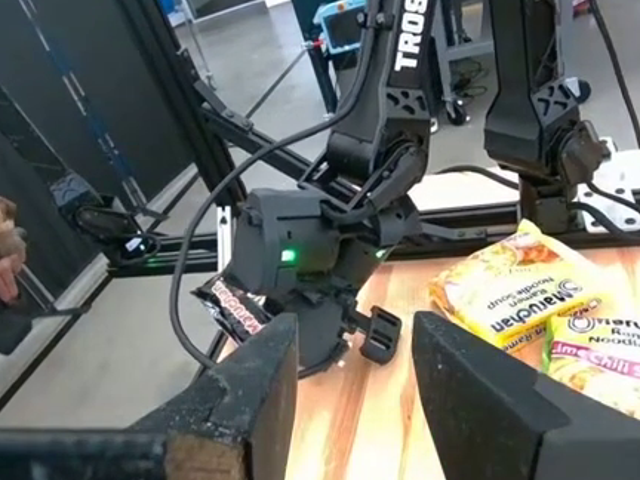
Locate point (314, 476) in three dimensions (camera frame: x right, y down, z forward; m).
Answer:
(-0.005, 0.198, 0.394)

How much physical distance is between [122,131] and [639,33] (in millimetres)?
3048

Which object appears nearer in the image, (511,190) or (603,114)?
(511,190)

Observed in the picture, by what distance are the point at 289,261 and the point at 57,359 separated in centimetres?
205.1

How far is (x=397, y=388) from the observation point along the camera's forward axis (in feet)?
1.44

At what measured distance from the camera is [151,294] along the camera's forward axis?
218.1cm

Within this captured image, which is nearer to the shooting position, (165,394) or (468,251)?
(468,251)

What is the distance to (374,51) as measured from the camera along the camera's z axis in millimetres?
358

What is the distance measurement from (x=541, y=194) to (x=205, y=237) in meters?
0.46

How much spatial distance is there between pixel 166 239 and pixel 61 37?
2246 mm

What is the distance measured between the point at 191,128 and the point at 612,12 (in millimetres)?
3610

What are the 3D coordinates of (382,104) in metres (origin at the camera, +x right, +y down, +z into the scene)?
(0.046, -0.099, 0.353)

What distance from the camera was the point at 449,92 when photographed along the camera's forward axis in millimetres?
2570

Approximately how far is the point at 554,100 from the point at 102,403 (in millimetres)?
1760

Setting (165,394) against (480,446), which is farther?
(165,394)

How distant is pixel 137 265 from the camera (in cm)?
72.7

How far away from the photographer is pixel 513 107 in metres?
0.45

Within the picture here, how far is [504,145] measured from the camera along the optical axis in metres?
0.47

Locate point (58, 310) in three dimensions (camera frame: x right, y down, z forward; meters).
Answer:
(-1.287, 0.346, 2.291)

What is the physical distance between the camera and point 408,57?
35.1 centimetres

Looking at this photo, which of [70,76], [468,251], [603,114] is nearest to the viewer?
[468,251]

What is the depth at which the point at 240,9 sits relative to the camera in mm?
5187

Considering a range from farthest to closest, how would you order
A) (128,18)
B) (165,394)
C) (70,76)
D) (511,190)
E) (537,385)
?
(70,76), (165,394), (511,190), (128,18), (537,385)
